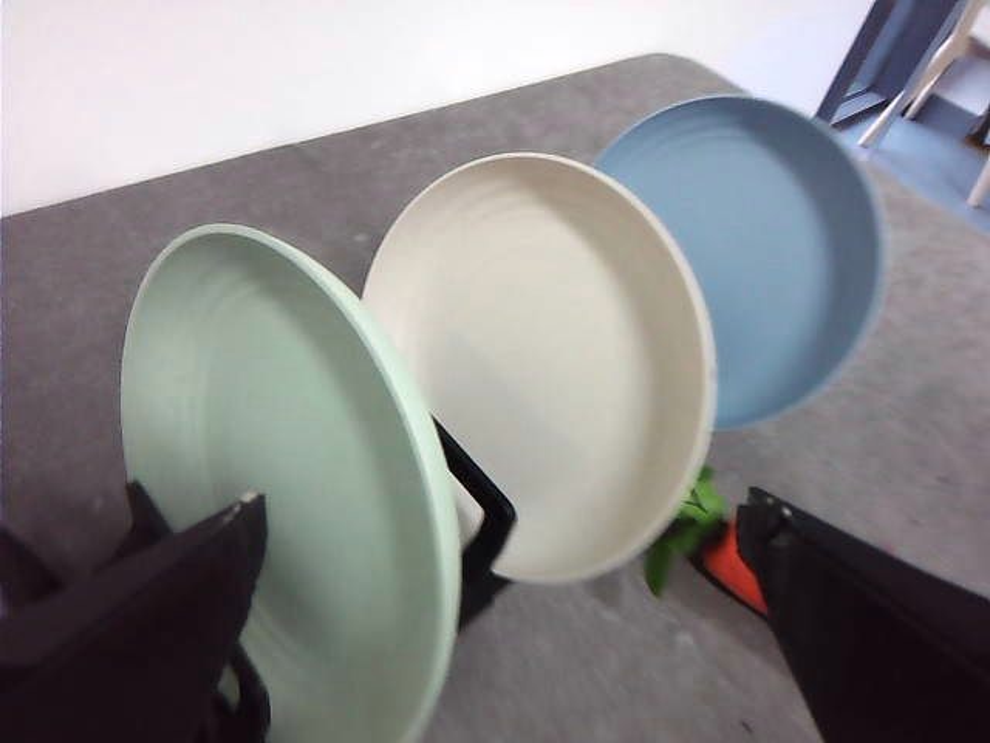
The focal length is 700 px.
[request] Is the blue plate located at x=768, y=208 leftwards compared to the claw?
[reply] No
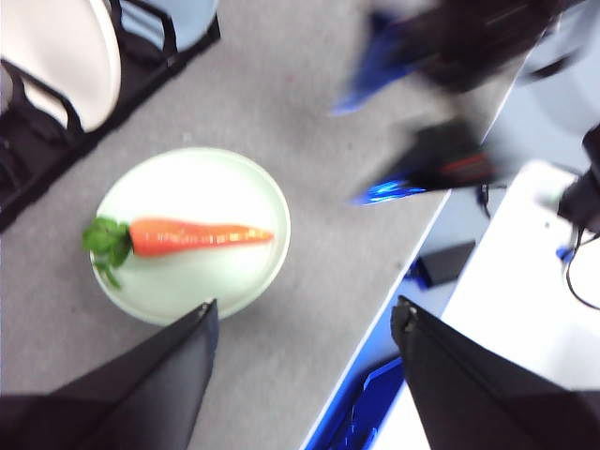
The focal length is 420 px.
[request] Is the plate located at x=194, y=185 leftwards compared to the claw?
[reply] Yes
